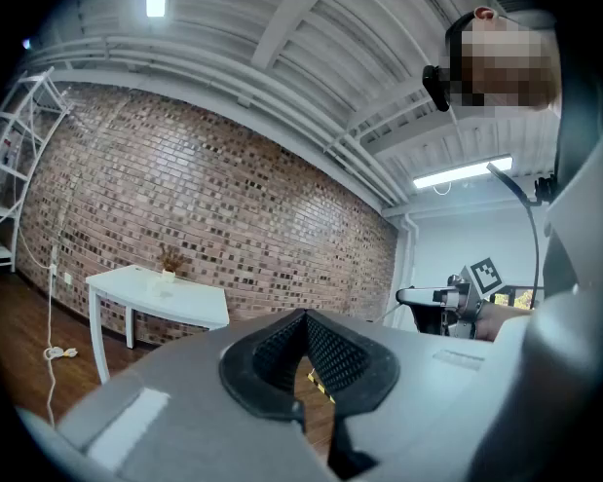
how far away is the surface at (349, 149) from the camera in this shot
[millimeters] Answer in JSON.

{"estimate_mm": 1592}

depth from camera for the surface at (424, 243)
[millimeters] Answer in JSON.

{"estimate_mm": 2301}

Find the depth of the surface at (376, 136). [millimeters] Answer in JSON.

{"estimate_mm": 1642}

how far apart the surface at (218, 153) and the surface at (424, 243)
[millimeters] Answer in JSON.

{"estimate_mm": 3417}

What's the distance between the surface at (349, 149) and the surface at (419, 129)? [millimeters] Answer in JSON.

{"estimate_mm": 874}

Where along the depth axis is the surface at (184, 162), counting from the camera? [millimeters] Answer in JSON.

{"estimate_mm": 1008}

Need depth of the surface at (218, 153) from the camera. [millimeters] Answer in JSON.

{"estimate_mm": 1169}

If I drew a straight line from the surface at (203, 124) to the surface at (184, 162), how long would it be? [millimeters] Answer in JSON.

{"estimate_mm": 468}

